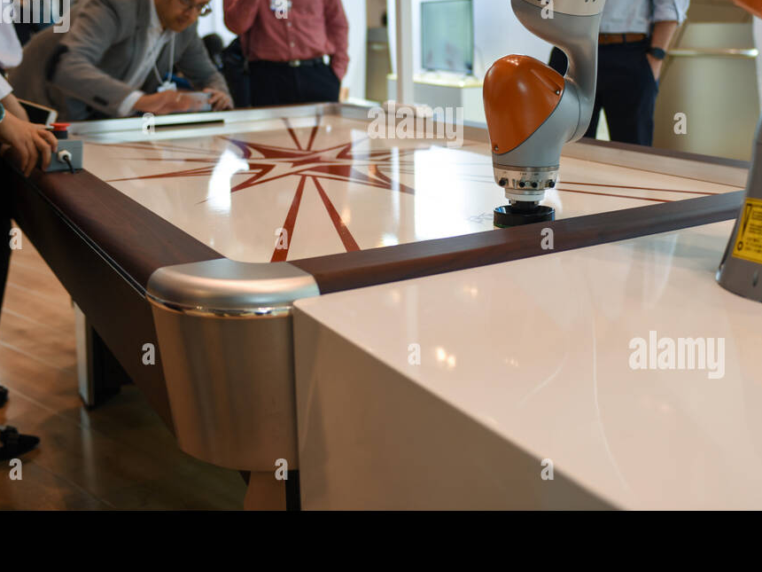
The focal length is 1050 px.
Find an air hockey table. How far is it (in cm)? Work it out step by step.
Location: (292, 236)
Endpoints: (68, 287), (742, 167)
Apparent span = √((742 − 68)² + (287 − 167)²) = 685 px
Actual span ≈ 116.3 cm
Distance from the camera = focal length × actual span ÷ apparent span = 1050 × 116.3 ÷ 685 = 178.3 cm
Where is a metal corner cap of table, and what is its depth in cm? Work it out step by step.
Location: (230, 287)
Endpoints: (147, 287), (318, 287)
Apparent span = 318 − 147 = 171 px
Actual span ≈ 22.6 cm
Distance from the camera = focal length × actual span ÷ apparent span = 1050 × 22.6 ÷ 171 = 138.8 cm
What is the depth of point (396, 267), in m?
1.46
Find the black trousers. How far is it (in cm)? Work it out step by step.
Location: (621, 90)
Endpoints: (602, 45), (642, 144)
Apparent span = √((642 − 602)² + (144 − 45)²) = 107 px
Actual span ≈ 39.8 cm
Distance from the camera = focal length × actual span ÷ apparent span = 1050 × 39.8 ÷ 107 = 390.6 cm
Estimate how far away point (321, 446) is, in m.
1.36
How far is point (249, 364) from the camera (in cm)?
137.3
